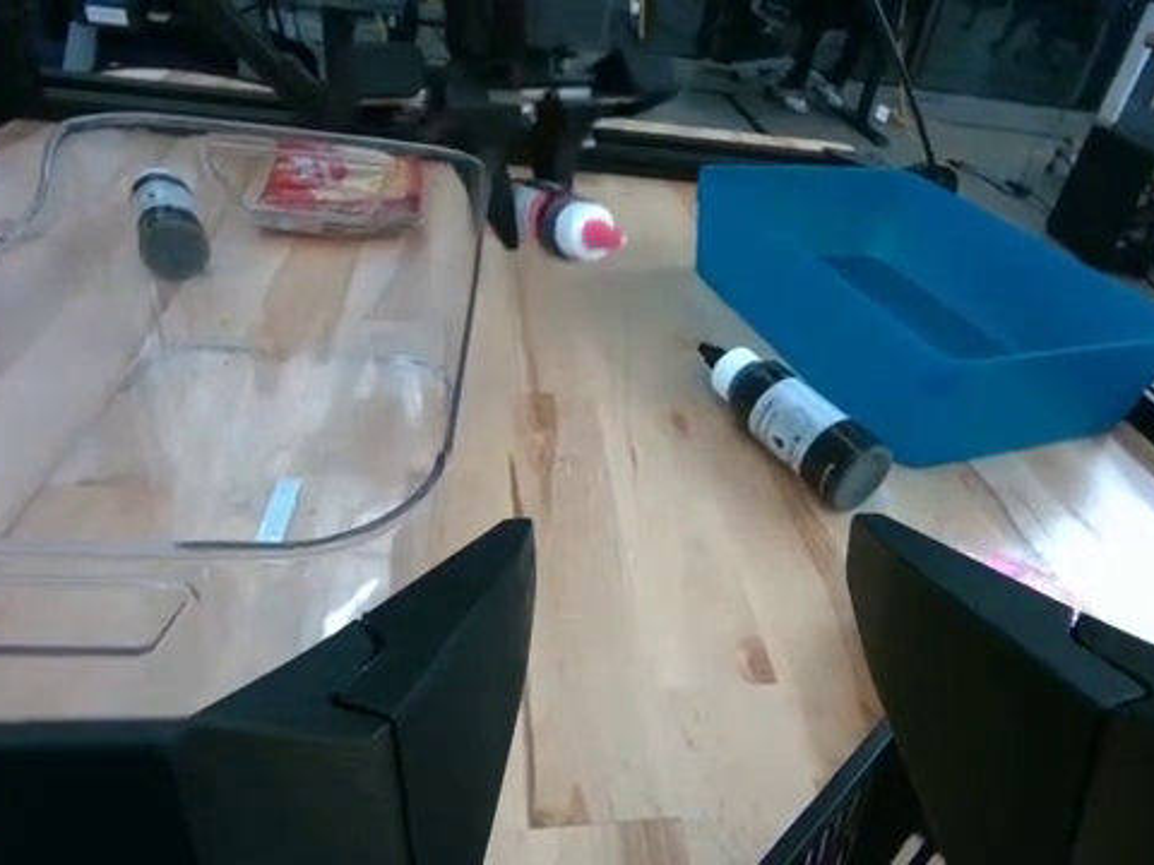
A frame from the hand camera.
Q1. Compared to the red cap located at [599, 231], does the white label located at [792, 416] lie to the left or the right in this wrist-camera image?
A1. right

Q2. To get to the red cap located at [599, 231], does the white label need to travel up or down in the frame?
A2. up

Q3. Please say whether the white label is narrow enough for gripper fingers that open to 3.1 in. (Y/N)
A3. Y

